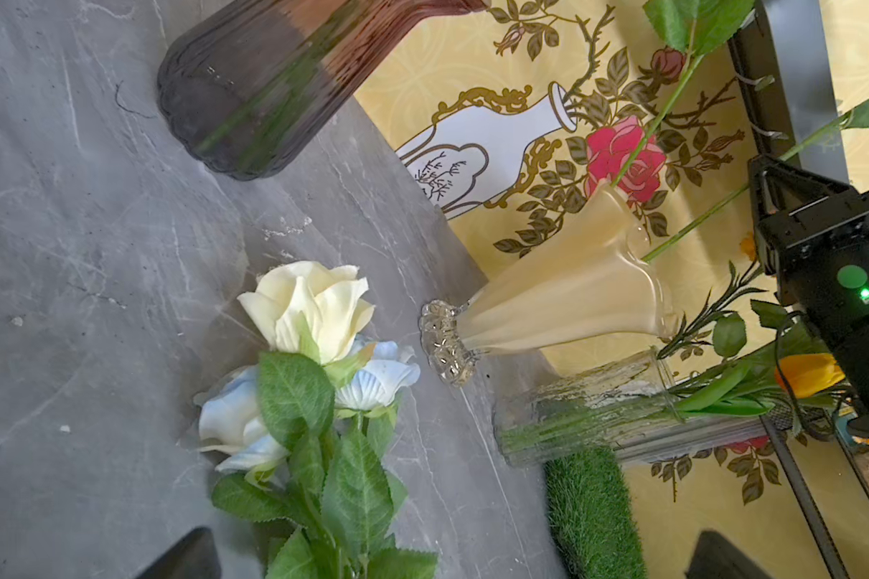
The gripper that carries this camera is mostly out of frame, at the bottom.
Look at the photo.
Tell me the sideways offset of the bloom at (306,298) relative to the end effector. Answer in inches.
Answer: 3.2 left
Question for the scene: gripper goes 10 in ahead in its facing direction — is the bloom at (306,298) still beyond it? (yes/no)
Answer: no
